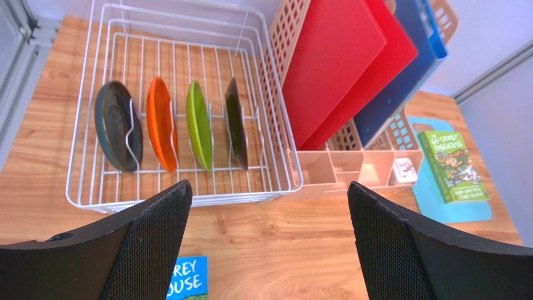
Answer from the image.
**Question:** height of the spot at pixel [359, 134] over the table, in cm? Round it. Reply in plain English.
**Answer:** Relative to the table, the height of the spot at pixel [359, 134] is 9 centimeters.

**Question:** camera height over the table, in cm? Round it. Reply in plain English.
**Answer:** The lens's height over the table is 47 centimeters.

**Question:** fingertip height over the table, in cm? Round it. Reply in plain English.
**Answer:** The fingertips are 33 centimeters off the table.

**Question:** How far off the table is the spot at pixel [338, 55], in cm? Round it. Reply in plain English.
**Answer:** The spot at pixel [338, 55] is 25 centimeters above the table.

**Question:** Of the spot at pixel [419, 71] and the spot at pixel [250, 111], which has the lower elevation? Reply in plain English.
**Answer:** Of the spot at pixel [419, 71] and the spot at pixel [250, 111], the spot at pixel [250, 111] is lower.

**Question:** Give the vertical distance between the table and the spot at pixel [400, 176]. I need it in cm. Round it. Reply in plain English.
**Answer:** Measured up from the table, the spot at pixel [400, 176] is at 6 centimeters.

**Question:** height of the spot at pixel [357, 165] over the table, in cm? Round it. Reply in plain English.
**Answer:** Relative to the table, the height of the spot at pixel [357, 165] is 6 centimeters.

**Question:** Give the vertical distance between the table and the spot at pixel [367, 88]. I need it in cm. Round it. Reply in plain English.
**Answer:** The spot at pixel [367, 88] is 24 centimeters above the table.

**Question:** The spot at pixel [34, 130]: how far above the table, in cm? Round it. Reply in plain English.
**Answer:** Relative to the table, the height of the spot at pixel [34, 130] is 0 centimeters.

